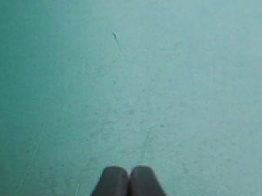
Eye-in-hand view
The distance between the lens and pixel (258, 16) is 35.8 centimetres.
Measured from the camera, pixel (128, 166) is 33.3 centimetres away.
When pixel (199, 162) and pixel (48, 8) are compared by camera distance, the farther is pixel (48, 8).
In this image, the depth of pixel (141, 171) is roughly 11.6 centimetres.
Pixel (140, 91) appears at a camera distance of 35.1 centimetres.
The scene depth at pixel (20, 184) is 33.8 centimetres.
